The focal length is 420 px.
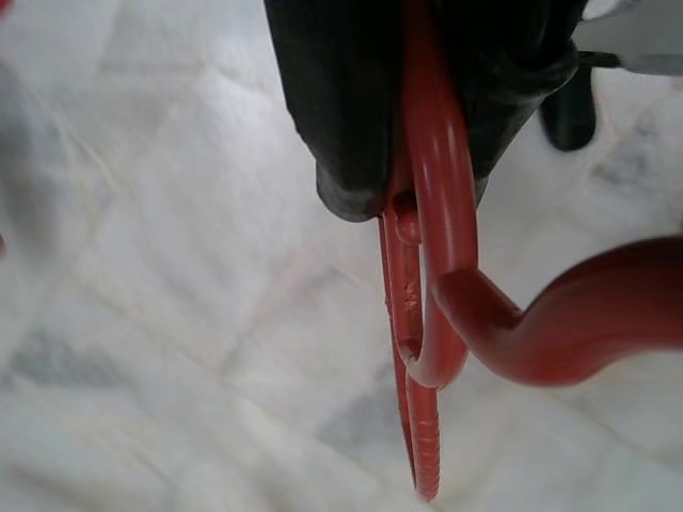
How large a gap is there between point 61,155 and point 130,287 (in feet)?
0.712

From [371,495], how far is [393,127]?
0.713 m

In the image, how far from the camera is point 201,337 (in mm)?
643

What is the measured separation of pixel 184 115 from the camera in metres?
0.603

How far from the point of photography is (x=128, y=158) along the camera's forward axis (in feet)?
2.013

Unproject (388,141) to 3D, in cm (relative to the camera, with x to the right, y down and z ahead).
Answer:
(0.7, -1.8, 6.4)

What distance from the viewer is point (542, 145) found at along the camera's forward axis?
57.1 cm

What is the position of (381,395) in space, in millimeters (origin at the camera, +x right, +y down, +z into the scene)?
(58, 199, 638)

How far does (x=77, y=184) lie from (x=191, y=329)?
0.272m

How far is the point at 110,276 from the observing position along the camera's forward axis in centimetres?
63.8

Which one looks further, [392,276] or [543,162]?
[543,162]

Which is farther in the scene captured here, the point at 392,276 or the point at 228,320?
the point at 228,320

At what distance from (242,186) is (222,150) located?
0.057 meters

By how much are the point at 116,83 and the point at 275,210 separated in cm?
29.1

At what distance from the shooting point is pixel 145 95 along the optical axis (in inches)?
23.69

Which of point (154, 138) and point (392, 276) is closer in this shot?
point (392, 276)

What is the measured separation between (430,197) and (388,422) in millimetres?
637

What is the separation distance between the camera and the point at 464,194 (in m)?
0.062

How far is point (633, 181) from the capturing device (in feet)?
1.885

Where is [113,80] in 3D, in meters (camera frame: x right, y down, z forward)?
(-0.328, -0.262, 0.601)

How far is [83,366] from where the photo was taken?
2.185ft
